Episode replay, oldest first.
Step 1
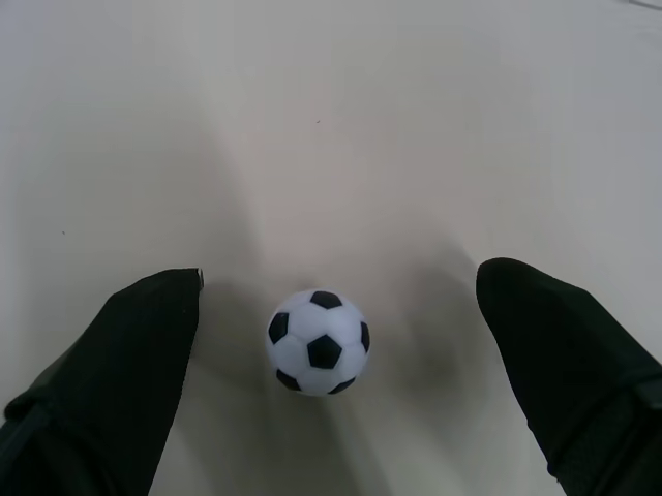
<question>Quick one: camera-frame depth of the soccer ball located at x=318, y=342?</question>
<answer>About 79 millimeters.</answer>
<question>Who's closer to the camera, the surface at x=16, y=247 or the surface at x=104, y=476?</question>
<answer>The surface at x=104, y=476.</answer>
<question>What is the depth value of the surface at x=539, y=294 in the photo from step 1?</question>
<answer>About 76 millimeters.</answer>
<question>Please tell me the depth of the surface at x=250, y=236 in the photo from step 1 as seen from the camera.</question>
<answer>About 111 millimeters.</answer>
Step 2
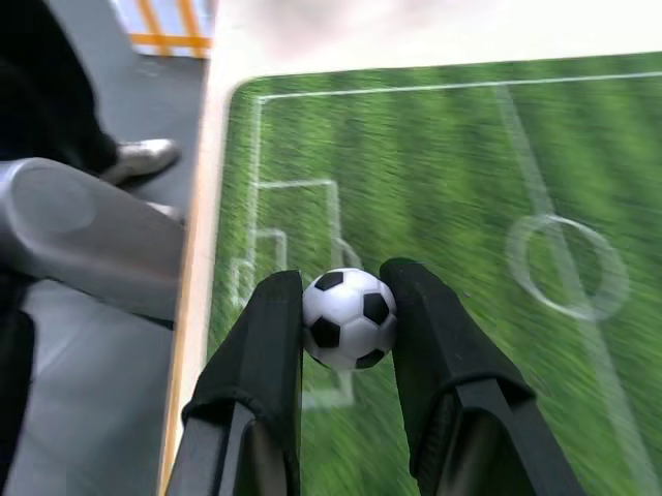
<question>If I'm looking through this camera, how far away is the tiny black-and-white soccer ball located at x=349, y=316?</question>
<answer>About 79 millimeters.</answer>
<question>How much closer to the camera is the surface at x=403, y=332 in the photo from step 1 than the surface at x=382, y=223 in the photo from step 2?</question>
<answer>41 millimeters.</answer>
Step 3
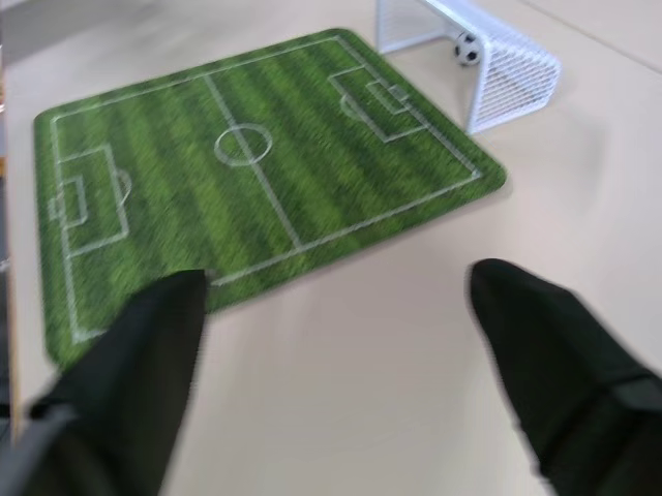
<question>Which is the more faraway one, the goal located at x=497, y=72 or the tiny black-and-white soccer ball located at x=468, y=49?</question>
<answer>The tiny black-and-white soccer ball.</answer>
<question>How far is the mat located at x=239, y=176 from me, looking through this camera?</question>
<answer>About 227 millimeters.</answer>
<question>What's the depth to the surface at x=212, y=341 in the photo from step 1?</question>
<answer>About 97 millimeters.</answer>
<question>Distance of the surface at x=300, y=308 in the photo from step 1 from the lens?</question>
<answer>About 82 millimeters.</answer>
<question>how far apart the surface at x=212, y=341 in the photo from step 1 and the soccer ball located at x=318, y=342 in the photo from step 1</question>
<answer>About 32 millimeters.</answer>
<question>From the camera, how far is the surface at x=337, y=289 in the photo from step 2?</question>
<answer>About 81 millimeters.</answer>
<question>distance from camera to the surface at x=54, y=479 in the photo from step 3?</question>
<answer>About 50 millimeters.</answer>
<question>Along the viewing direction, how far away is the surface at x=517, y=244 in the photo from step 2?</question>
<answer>About 137 millimeters.</answer>
